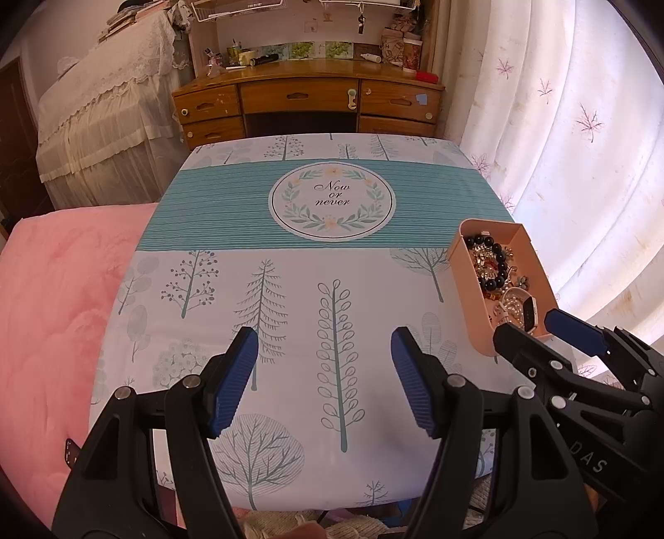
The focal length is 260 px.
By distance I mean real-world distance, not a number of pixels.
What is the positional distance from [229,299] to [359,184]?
0.929 ft

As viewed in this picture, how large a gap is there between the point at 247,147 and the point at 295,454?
57.2 centimetres

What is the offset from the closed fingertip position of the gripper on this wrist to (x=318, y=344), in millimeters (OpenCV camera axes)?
(-6, 52, 127)

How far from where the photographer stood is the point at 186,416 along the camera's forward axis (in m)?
0.057

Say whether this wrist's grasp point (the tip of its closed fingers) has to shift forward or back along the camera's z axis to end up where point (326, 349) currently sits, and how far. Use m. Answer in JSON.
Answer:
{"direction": "forward", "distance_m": 0.124}

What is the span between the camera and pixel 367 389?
8.96 inches

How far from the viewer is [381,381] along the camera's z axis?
0.232m

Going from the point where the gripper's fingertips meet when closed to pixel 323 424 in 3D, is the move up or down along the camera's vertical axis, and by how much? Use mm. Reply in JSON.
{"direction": "down", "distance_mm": 121}

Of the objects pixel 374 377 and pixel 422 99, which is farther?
pixel 422 99

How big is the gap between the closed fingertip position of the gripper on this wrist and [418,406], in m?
0.066

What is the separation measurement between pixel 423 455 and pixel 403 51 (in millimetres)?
1379

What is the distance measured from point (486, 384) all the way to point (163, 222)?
0.533 meters

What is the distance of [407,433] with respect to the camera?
19.6 centimetres

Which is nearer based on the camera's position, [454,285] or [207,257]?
[454,285]

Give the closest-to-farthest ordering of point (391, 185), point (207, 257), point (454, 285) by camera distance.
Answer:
1. point (454, 285)
2. point (207, 257)
3. point (391, 185)

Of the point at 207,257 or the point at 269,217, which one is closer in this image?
the point at 207,257

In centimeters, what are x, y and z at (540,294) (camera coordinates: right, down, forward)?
(29.4, 4.6, 25.3)

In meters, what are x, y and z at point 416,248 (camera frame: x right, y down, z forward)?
(0.126, -0.017, 0.336)

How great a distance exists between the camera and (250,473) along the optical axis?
172 millimetres

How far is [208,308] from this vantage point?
0.926ft

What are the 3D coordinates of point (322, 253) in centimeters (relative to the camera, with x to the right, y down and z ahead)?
(-0.3, -1.0, 33.2)

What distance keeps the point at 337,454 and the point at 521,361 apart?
0.182m

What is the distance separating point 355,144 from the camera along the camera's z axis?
0.519 metres

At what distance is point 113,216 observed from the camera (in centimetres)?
59.7

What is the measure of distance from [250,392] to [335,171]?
0.384m

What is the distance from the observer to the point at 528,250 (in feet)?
0.937

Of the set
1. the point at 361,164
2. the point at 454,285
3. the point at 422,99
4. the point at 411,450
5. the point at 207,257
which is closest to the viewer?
the point at 411,450
